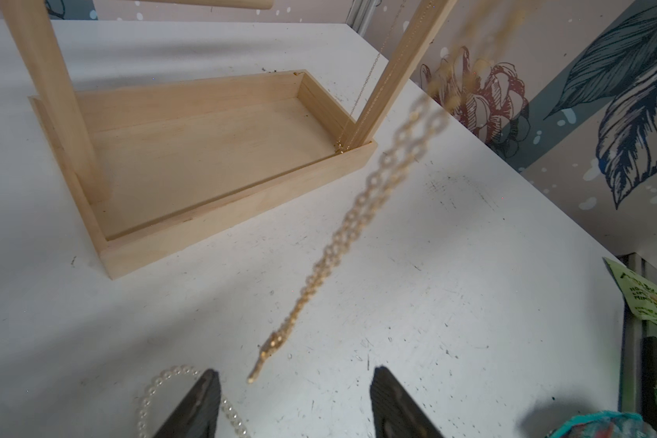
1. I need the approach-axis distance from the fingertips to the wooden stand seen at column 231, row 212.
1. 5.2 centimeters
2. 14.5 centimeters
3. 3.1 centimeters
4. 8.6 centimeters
2
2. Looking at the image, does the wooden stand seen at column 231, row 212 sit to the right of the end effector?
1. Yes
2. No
2
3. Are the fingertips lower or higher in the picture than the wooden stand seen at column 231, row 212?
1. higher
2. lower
2
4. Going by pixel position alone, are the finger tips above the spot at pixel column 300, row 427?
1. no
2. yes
2
